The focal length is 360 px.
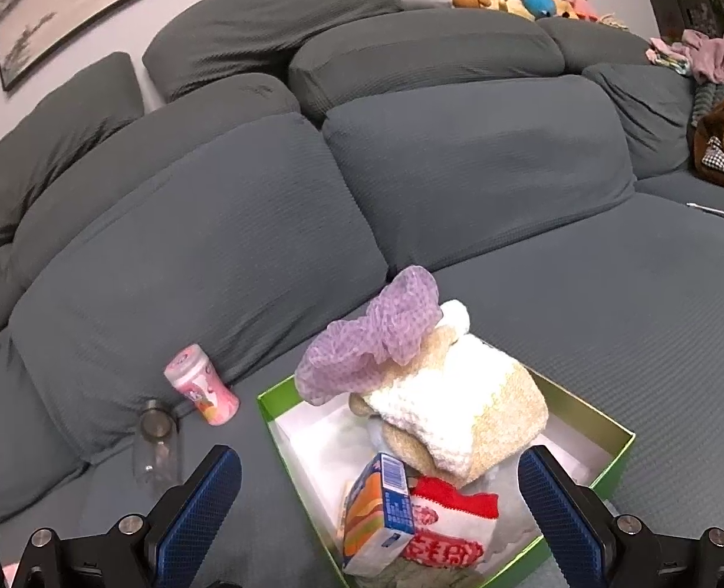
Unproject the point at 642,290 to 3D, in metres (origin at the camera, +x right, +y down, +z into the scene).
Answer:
(0.380, -0.019, 0.391)

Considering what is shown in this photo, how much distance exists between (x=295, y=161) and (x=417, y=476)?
1.549 feet

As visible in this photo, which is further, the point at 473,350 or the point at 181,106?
the point at 181,106

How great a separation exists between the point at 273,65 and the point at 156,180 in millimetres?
380

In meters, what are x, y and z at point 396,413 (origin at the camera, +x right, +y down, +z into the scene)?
(0.021, 0.073, 0.213)

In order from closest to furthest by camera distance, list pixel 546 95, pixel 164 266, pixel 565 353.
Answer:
pixel 565 353 → pixel 164 266 → pixel 546 95

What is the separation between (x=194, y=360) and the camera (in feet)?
1.443

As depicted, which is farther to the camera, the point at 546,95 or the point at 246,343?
the point at 546,95

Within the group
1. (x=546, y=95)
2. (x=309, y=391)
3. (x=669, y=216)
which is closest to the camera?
(x=309, y=391)

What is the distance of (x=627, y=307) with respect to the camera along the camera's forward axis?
0.376m

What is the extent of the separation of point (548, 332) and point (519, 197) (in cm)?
31.4

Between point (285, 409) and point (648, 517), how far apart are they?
0.358m

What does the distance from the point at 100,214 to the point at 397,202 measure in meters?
0.541

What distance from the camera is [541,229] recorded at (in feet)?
2.053

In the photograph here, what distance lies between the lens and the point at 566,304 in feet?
1.396

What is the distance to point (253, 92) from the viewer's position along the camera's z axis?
608 millimetres

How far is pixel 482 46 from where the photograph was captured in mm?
681

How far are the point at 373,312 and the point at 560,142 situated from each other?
0.634 metres

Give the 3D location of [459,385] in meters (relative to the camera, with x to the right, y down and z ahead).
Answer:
(0.060, 0.056, 0.213)

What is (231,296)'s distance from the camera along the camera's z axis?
51.0cm

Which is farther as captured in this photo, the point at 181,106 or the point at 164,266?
the point at 181,106

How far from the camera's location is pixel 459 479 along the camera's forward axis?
7.71 inches

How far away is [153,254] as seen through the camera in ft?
1.583
